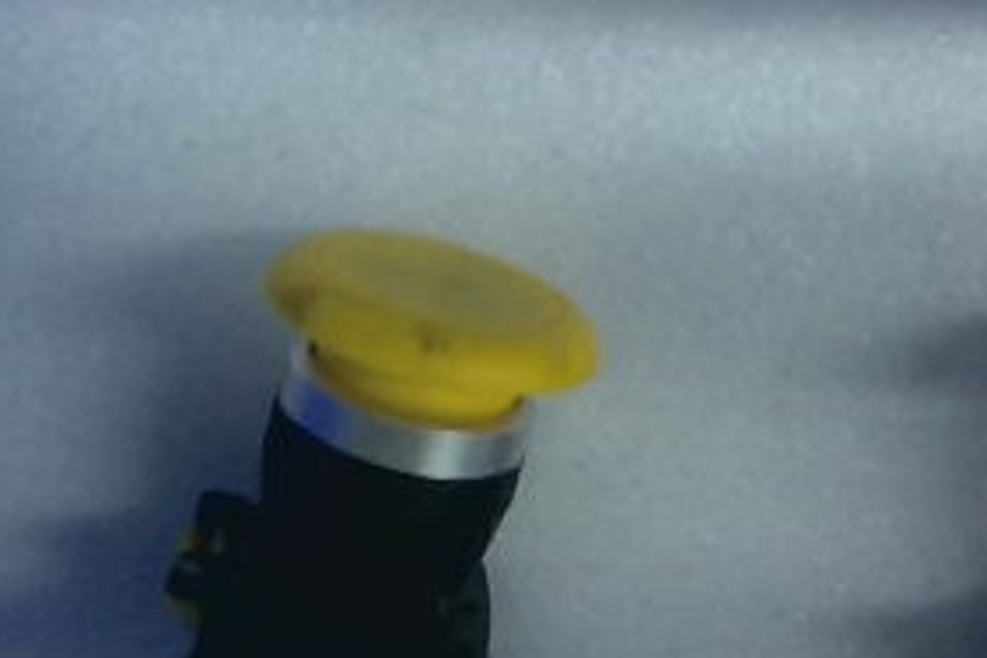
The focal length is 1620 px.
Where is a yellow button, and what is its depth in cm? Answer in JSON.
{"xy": [421, 330], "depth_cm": 17.8}
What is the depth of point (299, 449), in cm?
18.1
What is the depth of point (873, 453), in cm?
20.9
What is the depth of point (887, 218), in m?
0.20
